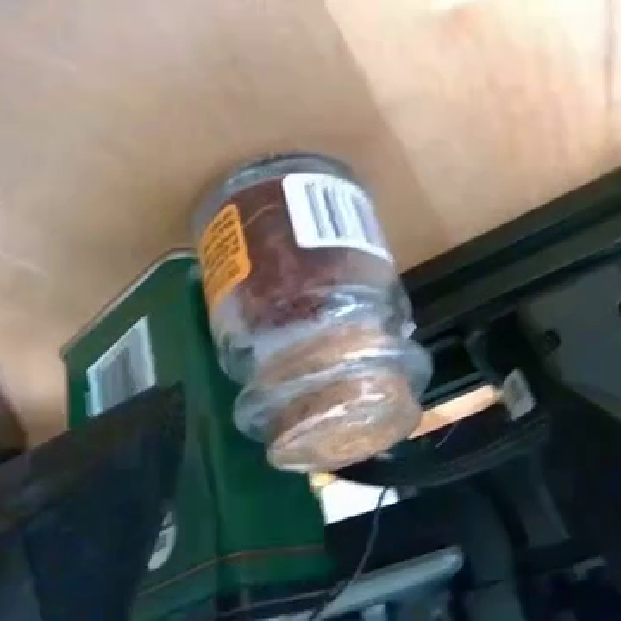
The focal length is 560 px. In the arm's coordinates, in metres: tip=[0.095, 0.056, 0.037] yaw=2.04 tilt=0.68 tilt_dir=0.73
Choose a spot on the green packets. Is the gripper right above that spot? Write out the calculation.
Green packets: pixel (230, 492)
Going straight down, the gripper lands at: (376, 406)
Error right in the picture ≈ -0.030 m
Error up in the picture ≈ -0.009 m
Picture right, in the arm's axes = (cos(yaw), sin(yaw)) = (cos(2.04), sin(2.04)) = (-0.452, 0.892)
Picture up, in the arm's axes = (-sin(yaw), cos(yaw)) = (-0.892, -0.452)
Move = error right × picture right + error up × picture up = -0.030 × (-0.452, 0.892) + (-0.009) × (-0.892, -0.452) = (0.022, -0.023) m
New position = tip + move = (0.095, 0.056) + (0.022, -0.023) = (0.117, 0.033) m
Distance to move = √(0.022² + (-0.023)²) = 0.032 m
Lined up (within 0.02 m)? 0.032 ≥ 0.02, so no
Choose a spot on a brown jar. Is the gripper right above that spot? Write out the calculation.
Brown jar: pixel (309, 311)
Going straight down, the gripper lands at: (376, 406)
Error right in the picture ≈ -0.009 m
Error up in the picture ≈ 0.015 m
Picture right, in the arm's axes = (cos(yaw), sin(yaw)) = (cos(2.04), sin(2.04)) = (-0.452, 0.892)
Picture up, in the arm's axes = (-sin(yaw), cos(yaw)) = (-0.892, -0.452)
Move = error right × picture right + error up × picture up = -0.009 × (-0.452, 0.892) + 0.015 × (-0.892, -0.452) = (-0.009, -0.015) m
New position = tip + move = (0.095, 0.056) + (-0.009, -0.015) = (0.086, 0.041) m
Distance to move = √((-0.009)² + (-0.015)²) = 0.017 m
Lined up (within 0.02 m)? 0.017 < 0.02, so yes
